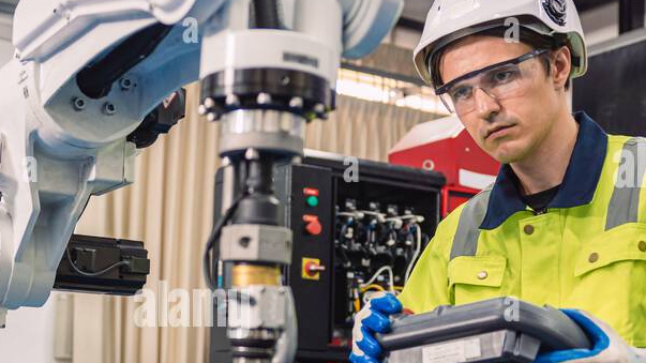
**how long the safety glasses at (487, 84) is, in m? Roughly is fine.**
0.21 m.

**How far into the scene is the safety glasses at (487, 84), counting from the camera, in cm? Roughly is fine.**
223 cm.

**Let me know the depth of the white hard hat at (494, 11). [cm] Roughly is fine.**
216 cm.

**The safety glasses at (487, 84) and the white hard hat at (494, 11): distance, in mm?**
129 mm.

